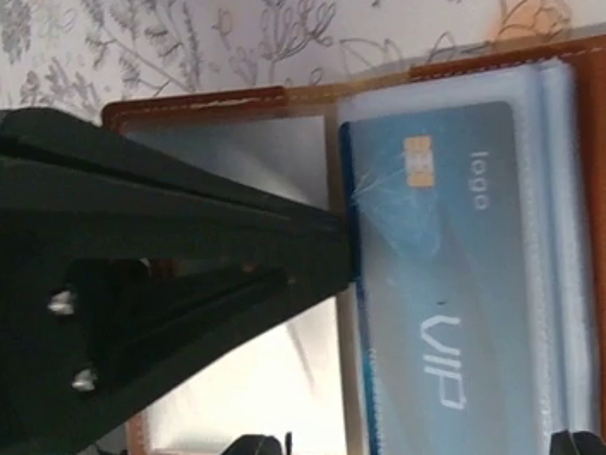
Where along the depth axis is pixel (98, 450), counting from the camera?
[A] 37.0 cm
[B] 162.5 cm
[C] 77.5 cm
[A]
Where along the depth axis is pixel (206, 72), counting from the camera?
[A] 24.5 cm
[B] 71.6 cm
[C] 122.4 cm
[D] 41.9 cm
[A]
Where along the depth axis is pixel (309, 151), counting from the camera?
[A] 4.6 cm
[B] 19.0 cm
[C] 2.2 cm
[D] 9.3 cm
[B]
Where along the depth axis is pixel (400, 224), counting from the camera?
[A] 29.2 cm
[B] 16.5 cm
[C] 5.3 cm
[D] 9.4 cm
[B]
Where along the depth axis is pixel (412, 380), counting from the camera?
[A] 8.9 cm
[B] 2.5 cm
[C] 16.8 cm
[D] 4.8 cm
[C]
